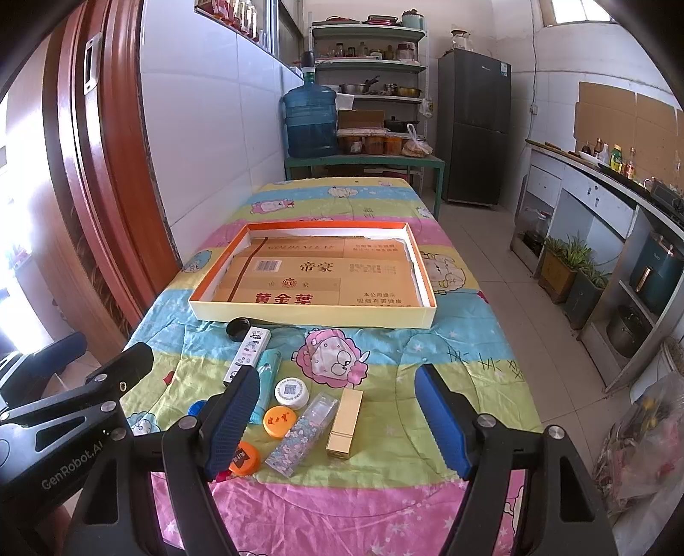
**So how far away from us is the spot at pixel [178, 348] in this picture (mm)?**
271 millimeters.

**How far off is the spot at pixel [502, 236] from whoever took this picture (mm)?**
1627 millimeters.

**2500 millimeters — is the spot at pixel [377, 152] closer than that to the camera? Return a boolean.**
True

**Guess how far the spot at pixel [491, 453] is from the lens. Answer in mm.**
56 millimeters.

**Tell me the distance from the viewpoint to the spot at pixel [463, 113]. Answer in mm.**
1558 millimeters.

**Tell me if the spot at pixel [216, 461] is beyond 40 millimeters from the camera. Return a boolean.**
True

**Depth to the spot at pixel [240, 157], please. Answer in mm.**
650 millimeters.

